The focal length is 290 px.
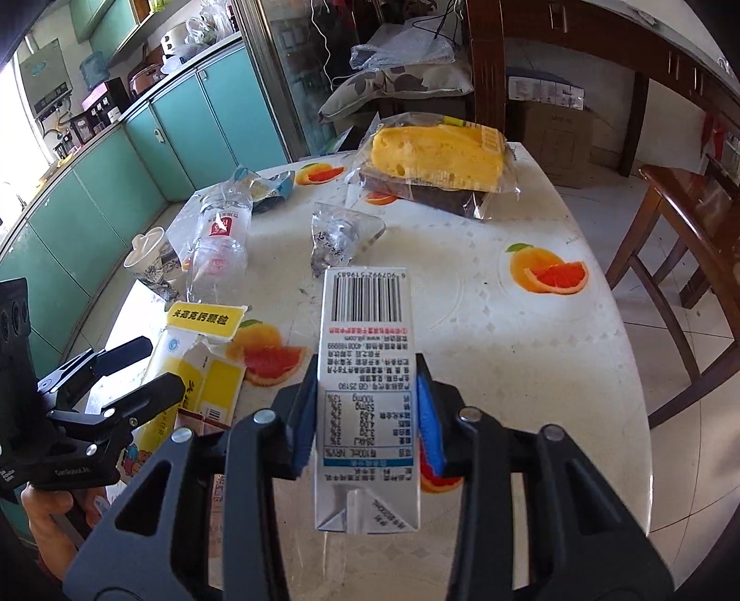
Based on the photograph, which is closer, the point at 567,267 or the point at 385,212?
the point at 567,267

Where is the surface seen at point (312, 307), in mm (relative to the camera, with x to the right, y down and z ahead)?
(-43, 13, 216)

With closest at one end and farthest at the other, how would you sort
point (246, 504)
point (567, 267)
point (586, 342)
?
point (246, 504) < point (586, 342) < point (567, 267)

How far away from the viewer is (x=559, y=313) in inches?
6.68

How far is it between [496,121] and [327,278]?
502mm

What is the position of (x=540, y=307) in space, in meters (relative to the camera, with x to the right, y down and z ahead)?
(0.122, 0.012, 0.176)

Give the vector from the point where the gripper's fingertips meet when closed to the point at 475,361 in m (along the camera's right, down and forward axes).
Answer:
(0.065, 0.008, 0.036)

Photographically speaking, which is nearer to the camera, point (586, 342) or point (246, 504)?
point (246, 504)

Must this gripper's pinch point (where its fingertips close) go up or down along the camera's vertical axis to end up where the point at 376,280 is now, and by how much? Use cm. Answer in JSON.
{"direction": "up", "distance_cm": 4.1}

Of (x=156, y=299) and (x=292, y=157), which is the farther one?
(x=292, y=157)

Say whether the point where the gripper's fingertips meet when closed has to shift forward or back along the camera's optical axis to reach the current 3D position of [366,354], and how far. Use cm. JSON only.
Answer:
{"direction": "back", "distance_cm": 2.5}

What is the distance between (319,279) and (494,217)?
0.545 ft

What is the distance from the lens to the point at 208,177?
1.240 m

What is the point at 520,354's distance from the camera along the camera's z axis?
6.32 inches

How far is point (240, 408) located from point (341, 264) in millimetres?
136

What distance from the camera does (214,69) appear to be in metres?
0.731

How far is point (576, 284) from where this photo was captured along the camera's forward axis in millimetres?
179

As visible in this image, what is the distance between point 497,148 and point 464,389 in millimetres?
182

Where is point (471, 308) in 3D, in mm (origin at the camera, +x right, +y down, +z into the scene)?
(72, 13, 188)

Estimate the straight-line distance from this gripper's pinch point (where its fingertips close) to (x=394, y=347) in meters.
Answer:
0.029

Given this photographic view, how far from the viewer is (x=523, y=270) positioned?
0.650ft

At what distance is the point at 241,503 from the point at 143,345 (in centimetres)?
20.4

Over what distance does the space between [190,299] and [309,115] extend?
771mm

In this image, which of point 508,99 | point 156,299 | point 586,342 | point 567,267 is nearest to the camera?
point 586,342

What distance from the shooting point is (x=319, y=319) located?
20.8 centimetres

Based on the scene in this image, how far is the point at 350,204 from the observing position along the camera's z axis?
0.287m

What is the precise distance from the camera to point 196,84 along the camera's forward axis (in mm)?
791
